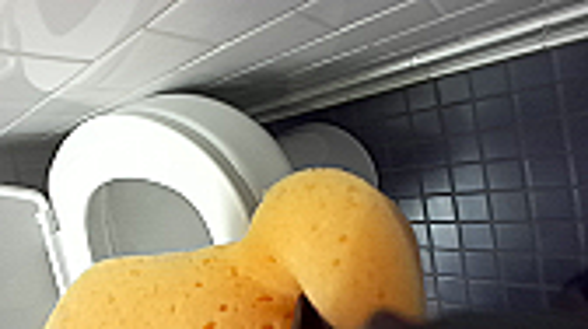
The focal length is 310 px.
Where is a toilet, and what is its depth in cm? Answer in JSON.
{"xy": [169, 166], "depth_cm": 28.1}
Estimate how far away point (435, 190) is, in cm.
56.6
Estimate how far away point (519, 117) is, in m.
0.479
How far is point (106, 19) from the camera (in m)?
0.200
